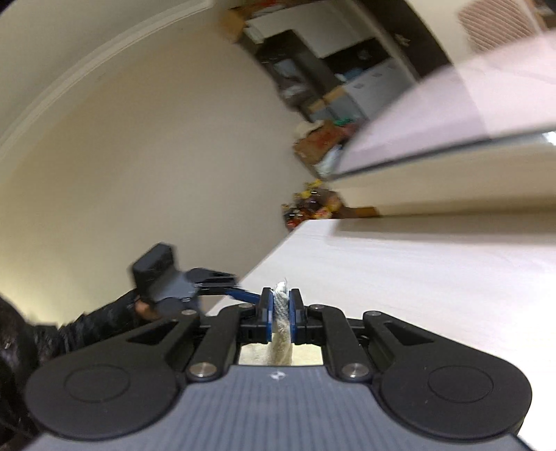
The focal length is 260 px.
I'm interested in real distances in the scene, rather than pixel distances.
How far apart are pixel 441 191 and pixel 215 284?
365 millimetres

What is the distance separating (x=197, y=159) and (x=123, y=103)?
0.91 meters

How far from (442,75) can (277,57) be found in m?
2.17

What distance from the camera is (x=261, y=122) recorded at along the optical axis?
2.24 m

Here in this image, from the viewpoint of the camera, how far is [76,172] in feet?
5.39

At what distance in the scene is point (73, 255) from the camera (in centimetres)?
166.9

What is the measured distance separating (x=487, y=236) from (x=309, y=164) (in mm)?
2237

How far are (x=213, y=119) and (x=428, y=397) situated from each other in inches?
93.31

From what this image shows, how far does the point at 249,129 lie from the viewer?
7.203ft

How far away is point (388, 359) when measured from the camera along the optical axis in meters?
0.06

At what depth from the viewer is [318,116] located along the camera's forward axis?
2.49 meters

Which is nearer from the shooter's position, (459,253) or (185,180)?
(459,253)

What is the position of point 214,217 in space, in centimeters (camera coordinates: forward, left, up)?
(212.7, 54.7, 15.7)

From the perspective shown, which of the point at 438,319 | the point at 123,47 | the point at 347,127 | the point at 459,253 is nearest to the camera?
the point at 438,319

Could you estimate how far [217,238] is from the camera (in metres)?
2.15

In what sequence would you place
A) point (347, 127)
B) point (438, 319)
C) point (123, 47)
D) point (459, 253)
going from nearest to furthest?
1. point (438, 319)
2. point (459, 253)
3. point (123, 47)
4. point (347, 127)

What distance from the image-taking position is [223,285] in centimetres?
41.4

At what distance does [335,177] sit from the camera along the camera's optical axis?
1.517ft

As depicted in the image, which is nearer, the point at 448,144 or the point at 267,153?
the point at 448,144

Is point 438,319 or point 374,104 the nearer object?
point 438,319

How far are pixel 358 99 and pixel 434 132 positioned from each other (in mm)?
2353

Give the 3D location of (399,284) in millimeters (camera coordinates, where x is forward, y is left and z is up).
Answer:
(280, -142, -57)

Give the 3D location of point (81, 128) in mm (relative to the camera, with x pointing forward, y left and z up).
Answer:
(1614, 1726, 937)
